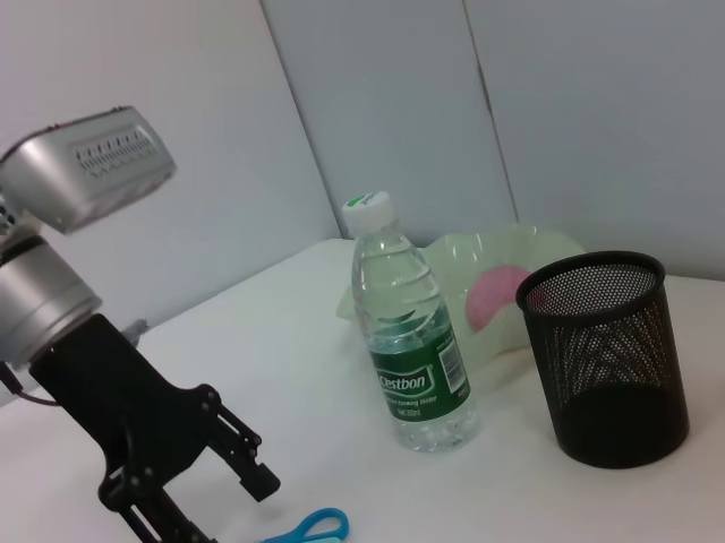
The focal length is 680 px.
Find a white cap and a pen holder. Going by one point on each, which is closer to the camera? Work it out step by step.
White cap: at (370, 212), depth ≈ 41.8 cm
Pen holder: at (580, 322), depth ≈ 36.7 cm
Depths: 36.7 < 41.8
Closer to the camera: pen holder
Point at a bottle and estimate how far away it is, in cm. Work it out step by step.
Pixel: (401, 310)
Edge pixels: (364, 196), (446, 449)
Size in pixels = √((446 - 364)² + (449 - 196)²) = 266 px
Actual size ≈ 18.0 cm
Depth = focal length × actual size / size in pixels = 680 × 18.0 / 266 = 46.0 cm
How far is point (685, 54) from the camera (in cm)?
50.3
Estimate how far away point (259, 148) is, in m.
0.969
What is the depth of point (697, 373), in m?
0.460
